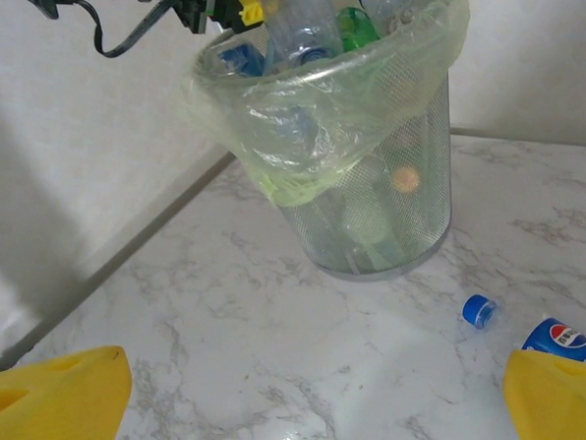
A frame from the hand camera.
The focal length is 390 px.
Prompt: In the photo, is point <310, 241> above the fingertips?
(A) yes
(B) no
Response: A

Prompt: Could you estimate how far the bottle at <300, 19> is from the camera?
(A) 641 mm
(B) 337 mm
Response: B

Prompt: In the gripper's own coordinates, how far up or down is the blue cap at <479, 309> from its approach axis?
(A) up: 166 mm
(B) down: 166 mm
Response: B

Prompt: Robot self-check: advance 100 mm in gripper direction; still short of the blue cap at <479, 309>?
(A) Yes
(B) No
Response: A

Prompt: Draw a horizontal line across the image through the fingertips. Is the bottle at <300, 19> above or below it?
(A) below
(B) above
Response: B

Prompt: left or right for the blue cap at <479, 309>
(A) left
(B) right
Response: B

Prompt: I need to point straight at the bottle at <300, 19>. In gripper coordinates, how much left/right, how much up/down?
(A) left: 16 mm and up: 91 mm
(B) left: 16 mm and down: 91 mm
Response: A

